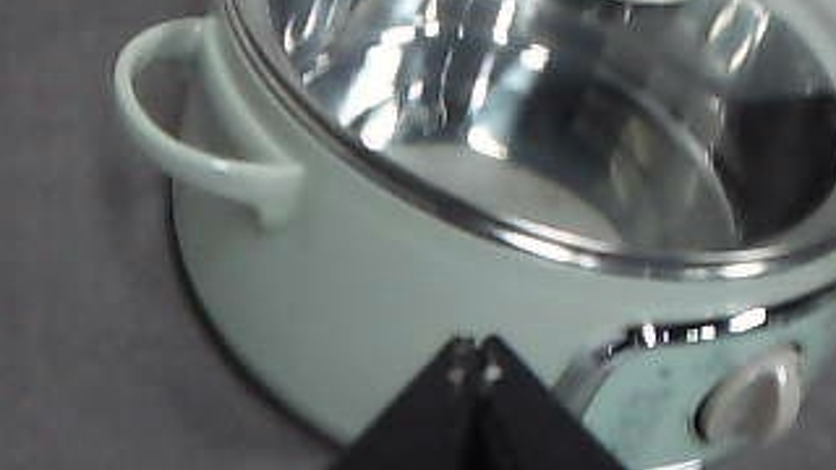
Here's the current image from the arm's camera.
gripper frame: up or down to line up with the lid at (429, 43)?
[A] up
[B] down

[B]

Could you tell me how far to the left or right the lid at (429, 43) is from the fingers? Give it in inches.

Left: 0.7 in.

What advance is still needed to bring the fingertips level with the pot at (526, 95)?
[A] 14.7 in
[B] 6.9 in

[A]

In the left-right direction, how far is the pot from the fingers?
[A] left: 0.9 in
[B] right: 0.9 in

[B]

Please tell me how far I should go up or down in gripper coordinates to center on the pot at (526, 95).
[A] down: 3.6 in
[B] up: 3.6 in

[A]

